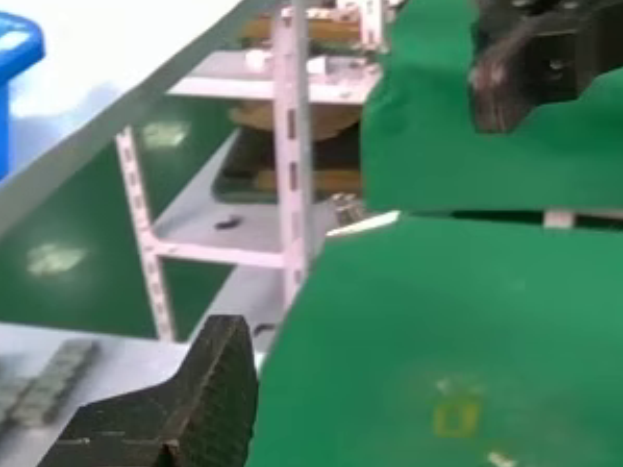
Compute the norm of the vector from the spot at pixel 309,428 to the spot at pixel 563,405.
A: 18.9 cm
B: 9.2 cm
C: 39.1 cm
D: 80.6 cm
=> A: 18.9 cm
Depth estimate for the spot at pixel 563,405, please.
A: 111.2 cm
B: 65.4 cm
=> B: 65.4 cm
Quick one: depth of the spot at pixel 309,428?
A: 66.8 cm
B: 142.4 cm
=> A: 66.8 cm
How far off is the spot at pixel 571,420 from whoever took this picture?
A: 230.4 cm
B: 63.9 cm
C: 437.5 cm
D: 121.4 cm
=> B: 63.9 cm
Please tell me the depth of the spot at pixel 353,430 as seen from the camera.
A: 9.1 cm
B: 66.0 cm
C: 34.0 cm
D: 17.6 cm
=> B: 66.0 cm
camera distance: the spot at pixel 5,345 less than the spot at pixel 90,307?
A: No
B: Yes
=> B: Yes
